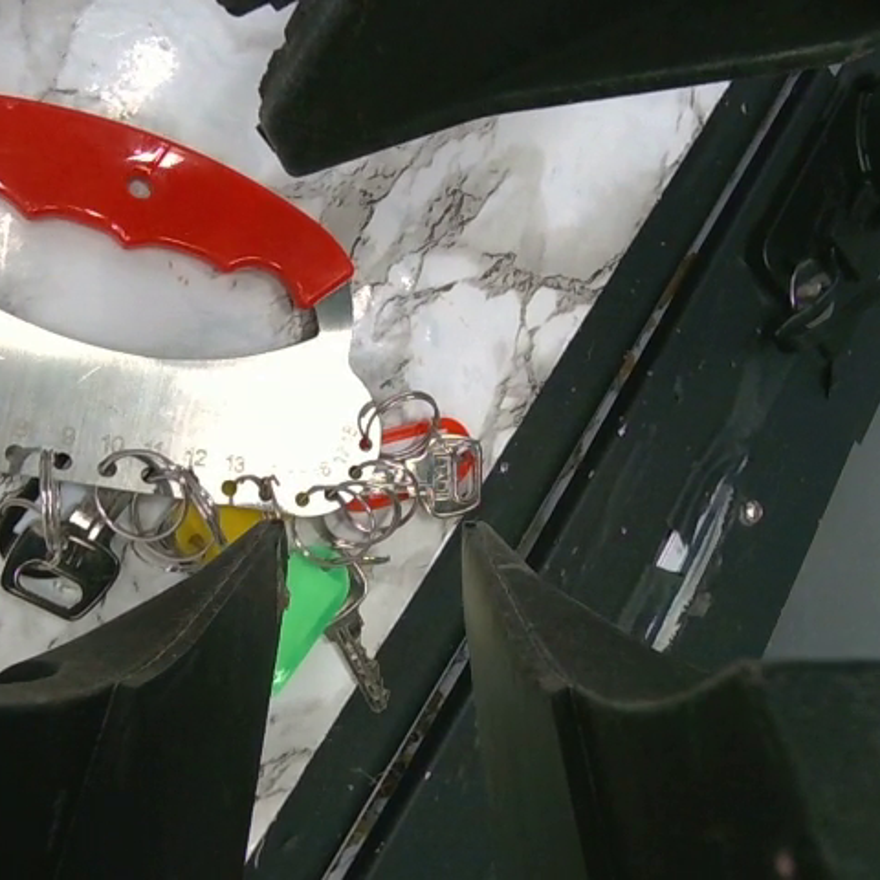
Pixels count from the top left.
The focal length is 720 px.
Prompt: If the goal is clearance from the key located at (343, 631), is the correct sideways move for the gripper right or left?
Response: right

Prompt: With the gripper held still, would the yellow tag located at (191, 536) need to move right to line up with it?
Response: Yes

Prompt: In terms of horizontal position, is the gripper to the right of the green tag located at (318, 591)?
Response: Yes

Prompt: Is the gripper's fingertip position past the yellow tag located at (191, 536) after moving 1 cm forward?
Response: No

